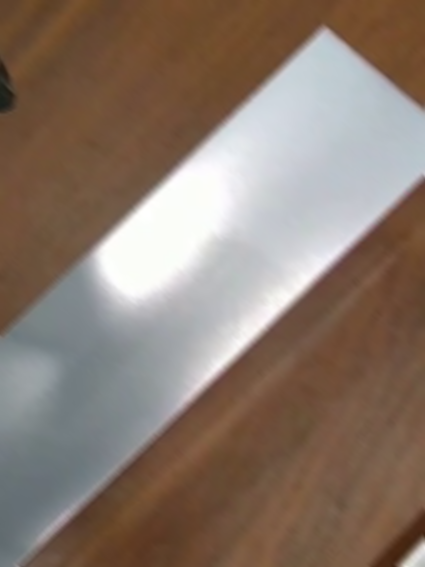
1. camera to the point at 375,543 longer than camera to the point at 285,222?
yes
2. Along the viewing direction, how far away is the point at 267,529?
approximately 210 mm
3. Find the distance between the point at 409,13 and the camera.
approximately 253 mm
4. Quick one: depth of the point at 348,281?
approximately 230 mm
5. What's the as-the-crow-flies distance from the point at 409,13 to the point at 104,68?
approximately 92 mm
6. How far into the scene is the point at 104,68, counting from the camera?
approximately 251 mm
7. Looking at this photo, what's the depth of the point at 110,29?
approximately 255 mm
